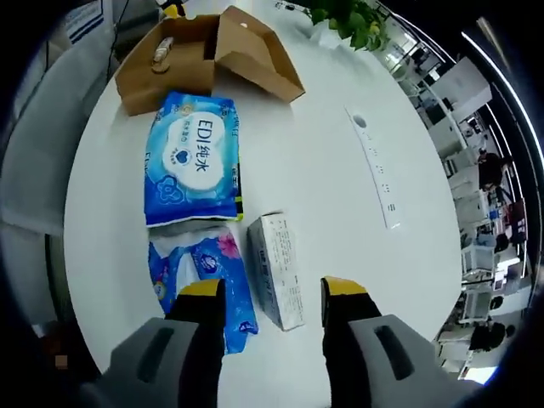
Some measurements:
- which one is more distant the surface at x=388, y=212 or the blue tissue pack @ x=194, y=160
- the surface at x=388, y=212
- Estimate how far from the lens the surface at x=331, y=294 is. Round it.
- approx. 8 cm
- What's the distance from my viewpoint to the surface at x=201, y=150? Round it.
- approx. 19 cm
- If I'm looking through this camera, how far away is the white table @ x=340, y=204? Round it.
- approx. 27 cm
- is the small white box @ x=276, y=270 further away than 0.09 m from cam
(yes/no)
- yes
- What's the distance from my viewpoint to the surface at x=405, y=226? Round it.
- approx. 31 cm
